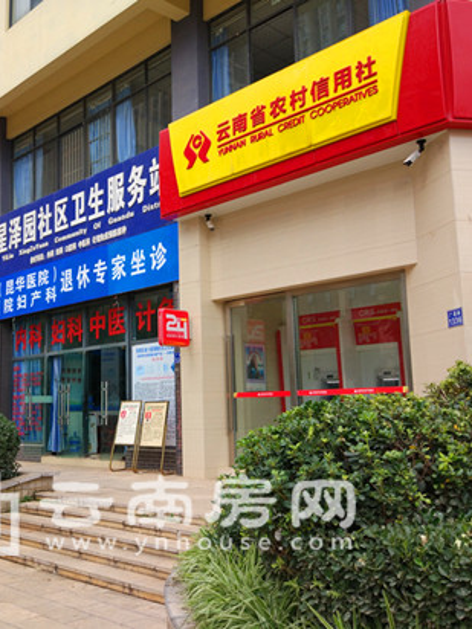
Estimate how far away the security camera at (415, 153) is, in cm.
847.4
